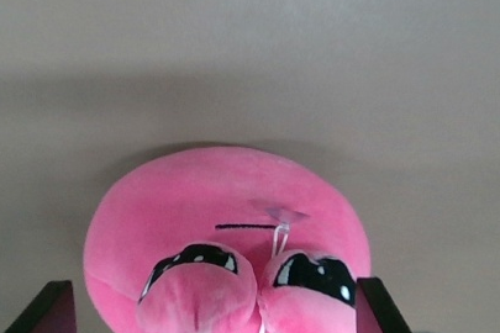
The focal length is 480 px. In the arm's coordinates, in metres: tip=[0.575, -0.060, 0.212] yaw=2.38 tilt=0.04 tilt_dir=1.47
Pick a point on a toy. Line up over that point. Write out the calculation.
Toy: at (226, 291)
Spot straight below the gripper: (222, 184)
Offset right in the image ~ 0.003 m
Offset up in the image ~ -0.028 m
Image right, in the arm's axes = (cos(yaw), sin(yaw)) = (cos(2.38), sin(2.38)) = (-0.724, 0.690)
Image up, in the arm's axes = (-sin(yaw), cos(yaw)) = (-0.690, -0.724)
Move = offset right * image right + offset up * image up = 0.003 * (-0.724, 0.690) + (-0.028) * (-0.690, -0.724) = (0.017, 0.022) m
New position = tip + move = (0.575, -0.060) + (0.017, 0.022) = (0.592, -0.038) m
Distance to move = sqrt(0.017**2 + 0.022**2) = 0.028 m
Lined up to begin with (within 0.02 m)? 0.028 >= 0.02, so no
